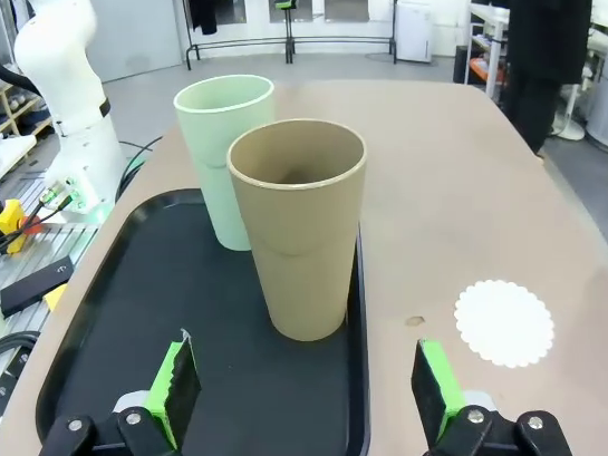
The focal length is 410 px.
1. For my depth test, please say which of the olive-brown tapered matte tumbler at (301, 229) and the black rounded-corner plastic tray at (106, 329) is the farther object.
The black rounded-corner plastic tray
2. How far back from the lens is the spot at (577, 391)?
10.2 in
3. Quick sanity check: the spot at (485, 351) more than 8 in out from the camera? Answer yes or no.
Yes
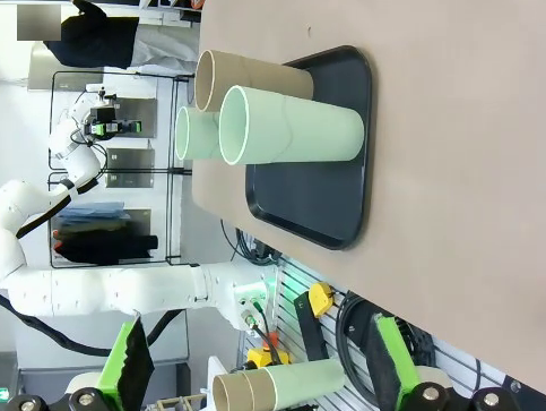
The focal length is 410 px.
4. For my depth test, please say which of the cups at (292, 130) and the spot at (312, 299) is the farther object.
The spot at (312, 299)
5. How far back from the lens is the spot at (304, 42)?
23.7 in
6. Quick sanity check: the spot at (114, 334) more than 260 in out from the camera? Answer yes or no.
No
